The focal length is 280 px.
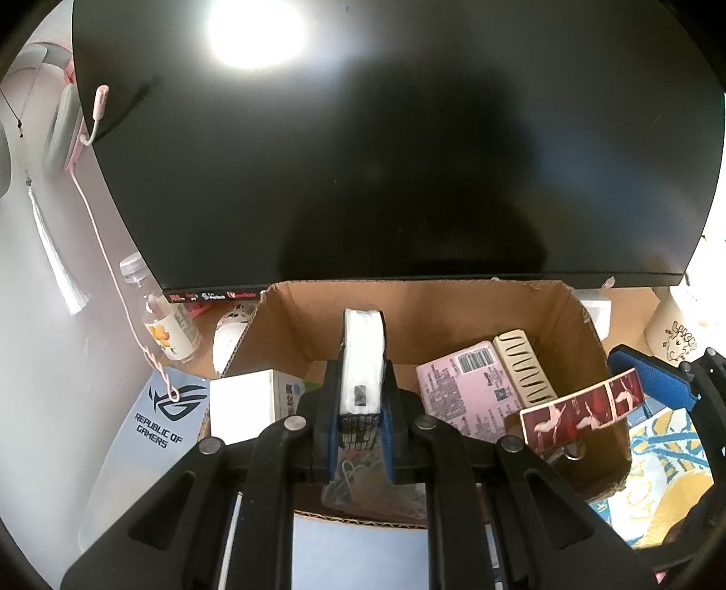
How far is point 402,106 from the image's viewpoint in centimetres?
12.3

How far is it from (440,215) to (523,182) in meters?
0.061

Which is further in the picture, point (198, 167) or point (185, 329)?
point (185, 329)

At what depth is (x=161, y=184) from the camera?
6.15 inches

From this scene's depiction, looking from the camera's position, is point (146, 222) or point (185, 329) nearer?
point (146, 222)

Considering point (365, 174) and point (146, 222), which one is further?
point (146, 222)

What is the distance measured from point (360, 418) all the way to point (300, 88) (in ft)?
0.522

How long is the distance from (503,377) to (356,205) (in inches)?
6.20

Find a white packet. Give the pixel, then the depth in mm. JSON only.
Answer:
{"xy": [362, 363], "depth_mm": 99}

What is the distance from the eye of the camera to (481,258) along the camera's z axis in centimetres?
18.8

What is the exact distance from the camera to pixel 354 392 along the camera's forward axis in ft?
0.302

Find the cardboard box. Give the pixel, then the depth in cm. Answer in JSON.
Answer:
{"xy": [585, 344], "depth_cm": 14.2}

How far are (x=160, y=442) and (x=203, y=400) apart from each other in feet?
0.238

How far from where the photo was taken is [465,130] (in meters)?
0.128

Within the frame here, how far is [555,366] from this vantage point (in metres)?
0.182

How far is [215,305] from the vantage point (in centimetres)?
37.8

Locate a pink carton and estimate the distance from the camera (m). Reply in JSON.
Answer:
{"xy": [467, 390], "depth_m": 0.181}

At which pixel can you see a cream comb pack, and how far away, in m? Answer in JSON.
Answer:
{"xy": [523, 370], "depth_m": 0.183}

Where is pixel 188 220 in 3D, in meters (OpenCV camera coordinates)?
(-0.130, -0.059, 0.179)

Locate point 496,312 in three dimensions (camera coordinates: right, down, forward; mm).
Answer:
(107, 12, 200)

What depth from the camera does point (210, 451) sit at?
0.203 ft
